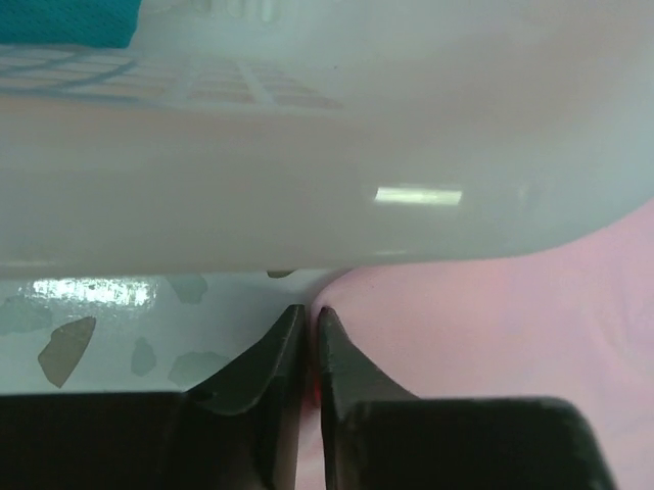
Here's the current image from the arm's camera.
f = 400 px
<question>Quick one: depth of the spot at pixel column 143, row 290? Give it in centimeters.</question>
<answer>13.4</answer>
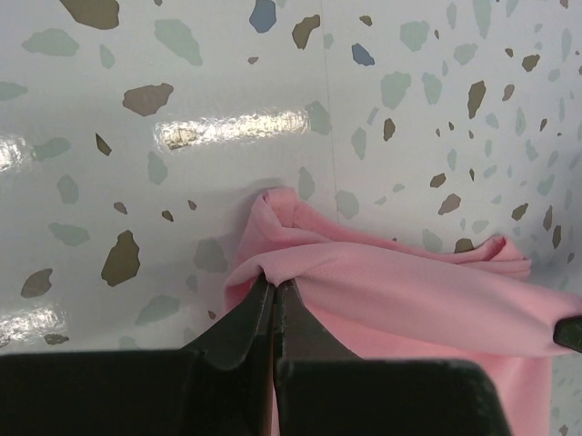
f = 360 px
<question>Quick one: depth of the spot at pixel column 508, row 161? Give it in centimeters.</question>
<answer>25.3</answer>
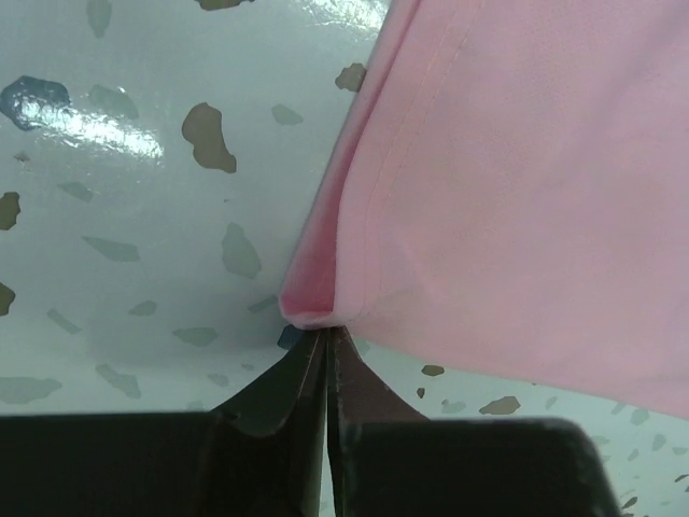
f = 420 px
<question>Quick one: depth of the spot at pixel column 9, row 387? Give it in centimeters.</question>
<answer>13.4</answer>
